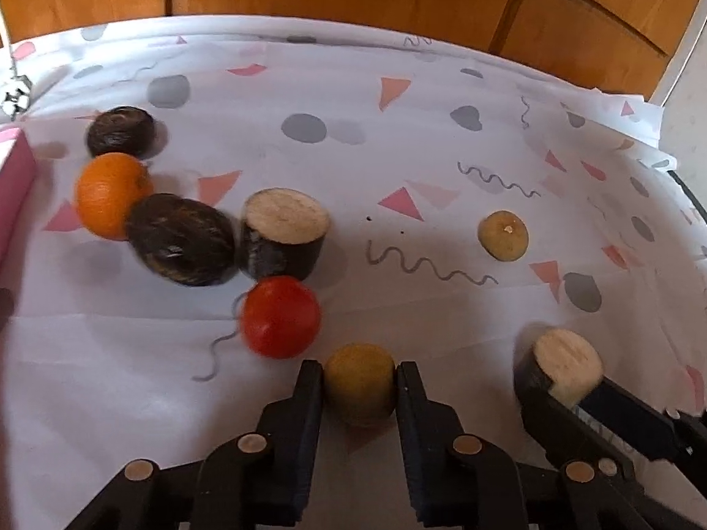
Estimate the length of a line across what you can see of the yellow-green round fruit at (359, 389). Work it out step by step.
Real size ~ 2.7 cm
Opposite edges: (359, 343), (359, 428)
Size in the image = 428 - 343 = 85 px
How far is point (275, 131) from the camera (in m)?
0.228
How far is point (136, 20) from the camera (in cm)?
25.8
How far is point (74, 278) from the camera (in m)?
0.128
